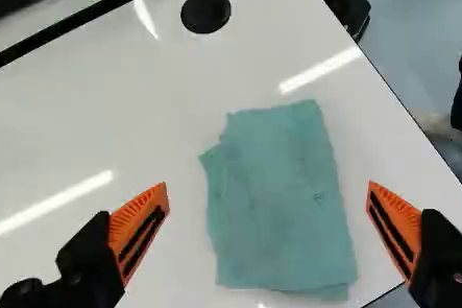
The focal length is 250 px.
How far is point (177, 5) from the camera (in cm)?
44.8
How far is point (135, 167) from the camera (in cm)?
37.6
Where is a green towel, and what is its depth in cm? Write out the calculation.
Location: (280, 197)
Edge pixels: (259, 108), (289, 293)
Apparent size = sqrt((289 - 259)^2 + (293 - 108)^2) = 187 px
Physical size: about 24.6 cm
Distance = focal length * physical size / apparent size = 250 * 24.6 / 187 = 32.9 cm
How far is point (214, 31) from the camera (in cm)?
42.9
